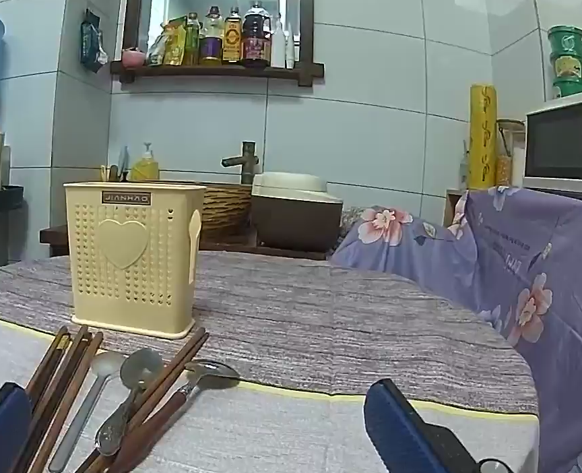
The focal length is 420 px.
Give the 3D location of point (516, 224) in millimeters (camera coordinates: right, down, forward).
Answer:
(592, -41, 960)

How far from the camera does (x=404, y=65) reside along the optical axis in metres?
1.420

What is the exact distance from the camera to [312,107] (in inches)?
56.57

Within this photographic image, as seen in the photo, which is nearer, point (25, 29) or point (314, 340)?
point (314, 340)

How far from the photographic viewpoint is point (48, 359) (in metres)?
0.300

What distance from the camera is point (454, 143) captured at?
4.788 feet

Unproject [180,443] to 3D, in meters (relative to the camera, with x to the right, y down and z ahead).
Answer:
(-0.066, 0.132, 0.233)

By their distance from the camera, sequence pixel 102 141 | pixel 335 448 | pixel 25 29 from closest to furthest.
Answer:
1. pixel 335 448
2. pixel 25 29
3. pixel 102 141

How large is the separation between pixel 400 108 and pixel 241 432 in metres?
1.400

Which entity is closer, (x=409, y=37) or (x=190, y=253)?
(x=190, y=253)

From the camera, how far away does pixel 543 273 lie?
76.9cm

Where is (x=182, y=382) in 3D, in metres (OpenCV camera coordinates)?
(-0.086, 0.119, 0.315)

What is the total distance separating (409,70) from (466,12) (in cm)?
40.1

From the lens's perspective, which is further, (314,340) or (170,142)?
(170,142)

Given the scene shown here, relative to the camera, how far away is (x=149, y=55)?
1.309 m

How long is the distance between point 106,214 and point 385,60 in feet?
4.366

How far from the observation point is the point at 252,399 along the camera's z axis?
0.305m

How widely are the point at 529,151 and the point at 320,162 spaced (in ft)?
2.386

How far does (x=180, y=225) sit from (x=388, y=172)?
120.2 centimetres

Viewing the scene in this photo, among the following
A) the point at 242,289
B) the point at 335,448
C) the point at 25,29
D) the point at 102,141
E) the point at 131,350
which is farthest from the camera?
the point at 102,141

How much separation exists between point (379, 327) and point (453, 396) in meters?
0.177

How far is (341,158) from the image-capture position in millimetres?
1462

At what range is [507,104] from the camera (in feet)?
4.326
